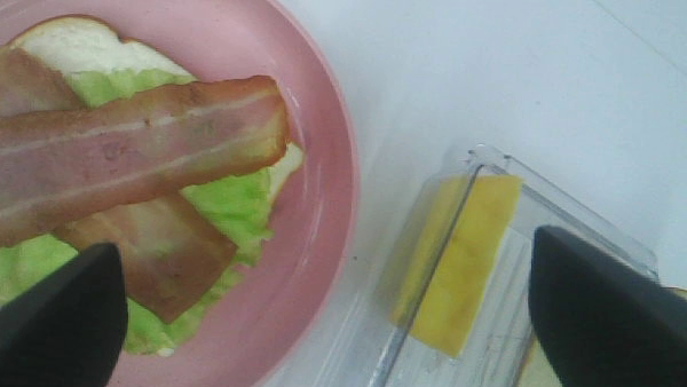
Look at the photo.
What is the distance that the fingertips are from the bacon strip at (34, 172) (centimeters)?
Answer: 14.8
